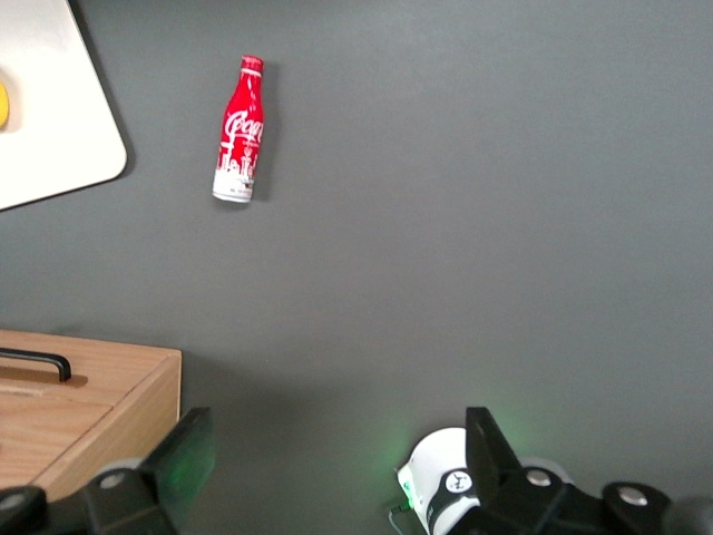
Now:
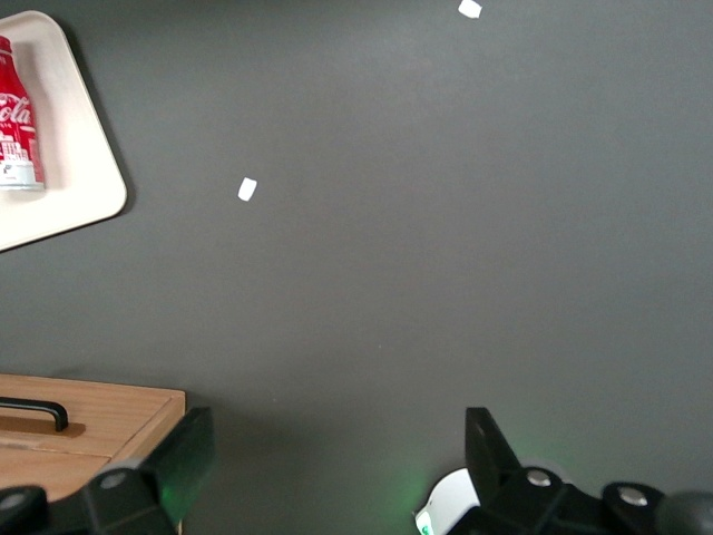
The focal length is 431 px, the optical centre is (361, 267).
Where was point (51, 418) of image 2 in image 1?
[55, 370]
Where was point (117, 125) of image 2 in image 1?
[117, 88]
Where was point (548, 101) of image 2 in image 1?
[538, 81]
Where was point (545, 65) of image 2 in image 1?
[537, 44]
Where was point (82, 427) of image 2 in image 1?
[85, 379]
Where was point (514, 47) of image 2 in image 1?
[508, 25]
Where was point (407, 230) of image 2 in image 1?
[398, 201]
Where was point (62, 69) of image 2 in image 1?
[62, 29]
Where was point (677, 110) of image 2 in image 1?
[661, 94]
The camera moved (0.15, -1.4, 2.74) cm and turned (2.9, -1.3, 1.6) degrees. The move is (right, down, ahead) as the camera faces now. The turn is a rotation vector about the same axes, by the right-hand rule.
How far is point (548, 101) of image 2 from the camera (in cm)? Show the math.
Match in image 1: (538, 81)
Lens distortion: small
Without the rotation = (538, 81) rotated by (-2.9, 1.3, -1.6) degrees = (541, 100)
Parallax in x = 541 - 548 = -7 px, too small to triangulate
Depth ≈ 57.1 cm
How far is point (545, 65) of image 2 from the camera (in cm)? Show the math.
Match in image 1: (537, 44)
Lens distortion: small
Without the rotation = (537, 44) rotated by (-2.9, 1.3, -1.6) degrees = (538, 64)
Parallax in x = 538 - 545 = -7 px, too small to triangulate
Depth ≈ 56.3 cm
